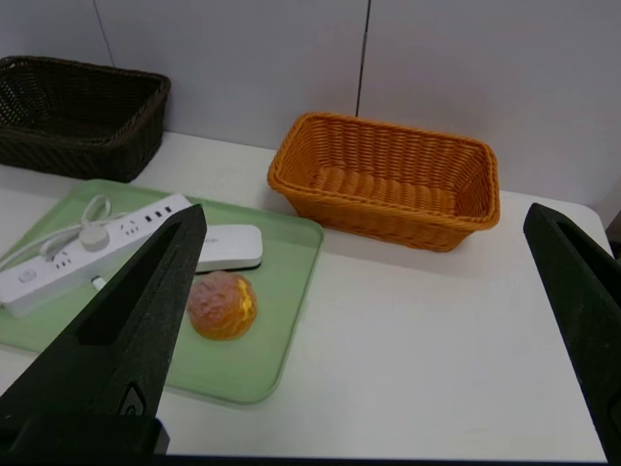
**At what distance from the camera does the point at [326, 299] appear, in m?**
That's 0.502 metres.

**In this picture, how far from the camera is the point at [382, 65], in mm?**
Roughly 578 millimetres from the viewpoint.

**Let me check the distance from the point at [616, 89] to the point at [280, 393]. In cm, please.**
Just about 55.5 centimetres.

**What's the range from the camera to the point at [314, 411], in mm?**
Somewhere near 410 millimetres.

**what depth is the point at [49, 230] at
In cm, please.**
I'd estimate 56.9 centimetres.

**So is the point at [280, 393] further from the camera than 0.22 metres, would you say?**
Yes

